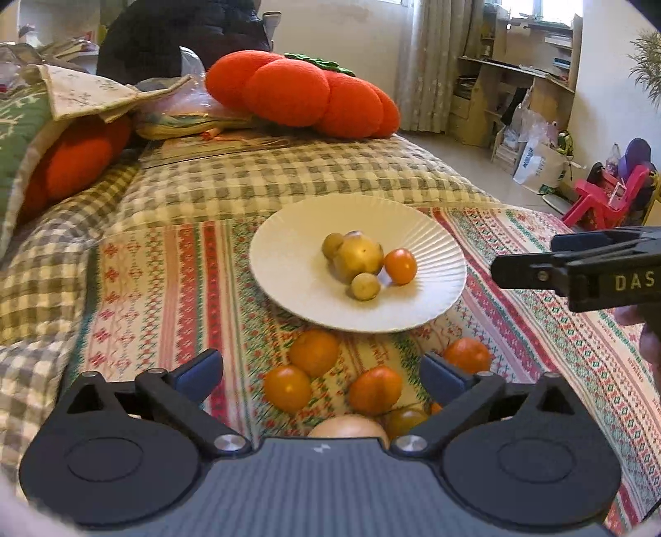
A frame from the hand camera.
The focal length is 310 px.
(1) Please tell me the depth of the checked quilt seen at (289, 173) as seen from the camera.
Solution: 38.3 cm
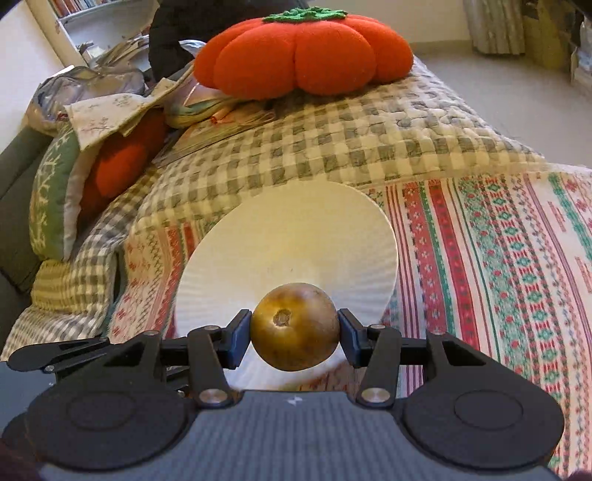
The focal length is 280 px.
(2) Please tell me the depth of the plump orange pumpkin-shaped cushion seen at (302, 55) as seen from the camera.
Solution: 29.4 cm
